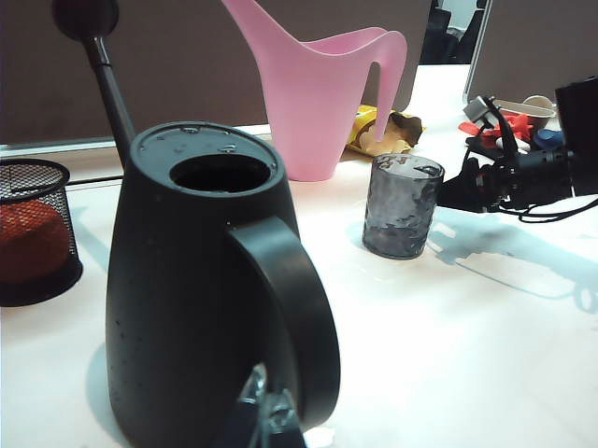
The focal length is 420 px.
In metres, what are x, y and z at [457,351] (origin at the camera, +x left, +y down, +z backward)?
(-0.125, 0.105, -0.354)

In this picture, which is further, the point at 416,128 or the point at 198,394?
the point at 416,128

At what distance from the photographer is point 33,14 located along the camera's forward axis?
55.3 centimetres

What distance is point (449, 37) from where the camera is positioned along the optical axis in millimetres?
3775

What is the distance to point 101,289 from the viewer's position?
0.384 m

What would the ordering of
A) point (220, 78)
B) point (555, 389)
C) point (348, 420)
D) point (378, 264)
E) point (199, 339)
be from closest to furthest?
point (199, 339), point (348, 420), point (555, 389), point (378, 264), point (220, 78)

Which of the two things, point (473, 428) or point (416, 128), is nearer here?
point (473, 428)

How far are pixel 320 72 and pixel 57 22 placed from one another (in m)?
0.294

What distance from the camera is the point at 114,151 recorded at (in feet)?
2.229

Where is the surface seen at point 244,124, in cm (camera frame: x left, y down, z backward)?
(11.7, -18.8, -79.4)

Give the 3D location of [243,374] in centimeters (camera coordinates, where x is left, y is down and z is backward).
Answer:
(3.3, 7.8, -22.2)

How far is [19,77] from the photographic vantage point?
1.905ft

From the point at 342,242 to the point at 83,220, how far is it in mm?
297

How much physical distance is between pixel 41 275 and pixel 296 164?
0.361 meters

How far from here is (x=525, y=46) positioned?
1074 mm

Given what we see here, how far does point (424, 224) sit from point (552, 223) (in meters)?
0.246

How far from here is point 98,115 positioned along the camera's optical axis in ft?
2.163

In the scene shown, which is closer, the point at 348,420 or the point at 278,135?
the point at 348,420

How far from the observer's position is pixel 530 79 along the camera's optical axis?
1.120 meters

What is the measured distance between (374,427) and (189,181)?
20.1 centimetres

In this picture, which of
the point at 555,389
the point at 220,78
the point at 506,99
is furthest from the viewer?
the point at 506,99

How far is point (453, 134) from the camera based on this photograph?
0.938 metres

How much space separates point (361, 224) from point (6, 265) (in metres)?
0.367
